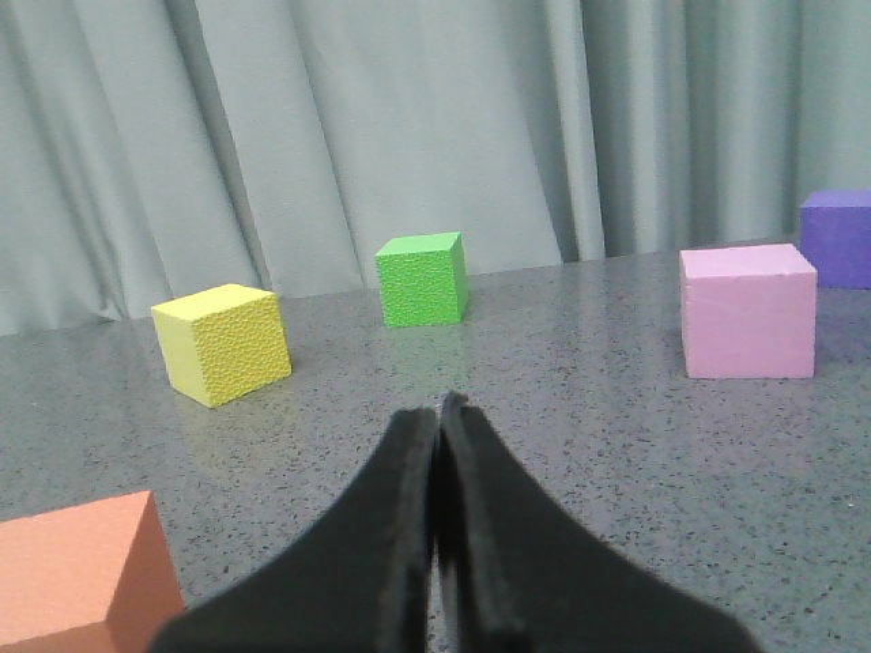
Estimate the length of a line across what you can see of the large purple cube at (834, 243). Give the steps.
Real size ≈ 7.2 cm
Edge pixels: (834, 191), (834, 286)
Apparent size = 286 - 191 = 95 px
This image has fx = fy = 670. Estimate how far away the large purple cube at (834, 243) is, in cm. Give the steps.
Depth = focal length × real size / apparent size = 670 × 7.2 / 95 = 50.8 cm
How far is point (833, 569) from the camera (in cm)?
22.6
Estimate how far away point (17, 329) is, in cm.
66.5
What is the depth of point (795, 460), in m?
0.289
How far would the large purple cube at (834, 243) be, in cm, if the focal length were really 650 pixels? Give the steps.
Depth = focal length × real size / apparent size = 650 × 7.2 / 95 = 49.3 cm
